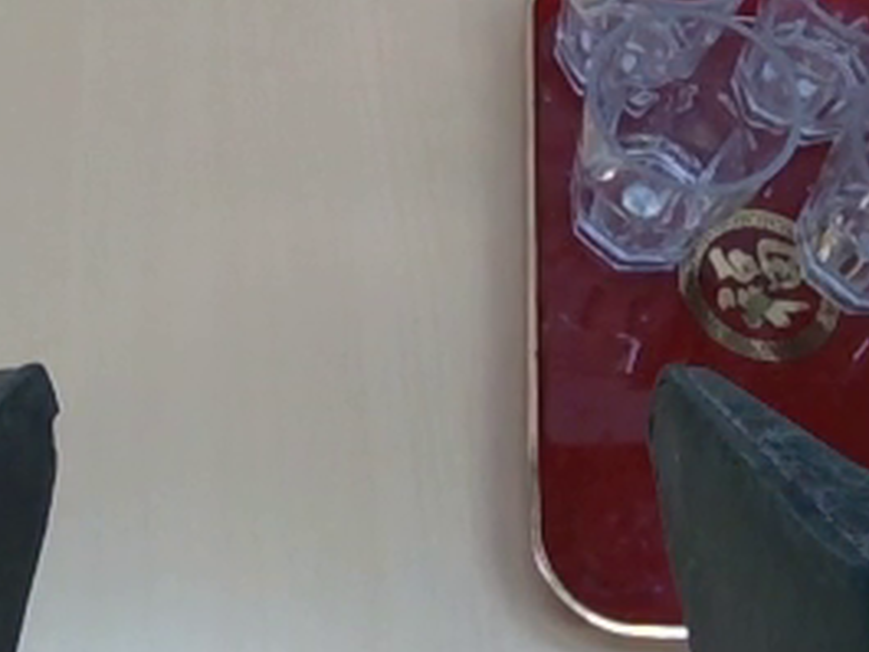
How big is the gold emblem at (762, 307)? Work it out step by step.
Actual span ≈ 5.0 cm
Edges: (719, 227), (791, 359)
Span in the image = √((791 − 719)² + (359 − 227)²) = 150 px
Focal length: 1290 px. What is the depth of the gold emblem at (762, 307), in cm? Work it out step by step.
Depth = focal length × actual span ÷ span in the image = 1290 × 5.0 ÷ 150 = 43.0 cm
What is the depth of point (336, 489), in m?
0.380
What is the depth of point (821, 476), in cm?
10.5
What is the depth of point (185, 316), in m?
0.401
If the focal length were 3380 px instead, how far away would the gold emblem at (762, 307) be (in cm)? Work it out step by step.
Depth = focal length × actual span ÷ span in the image = 3380 × 5.0 ÷ 150 = 112.7 cm
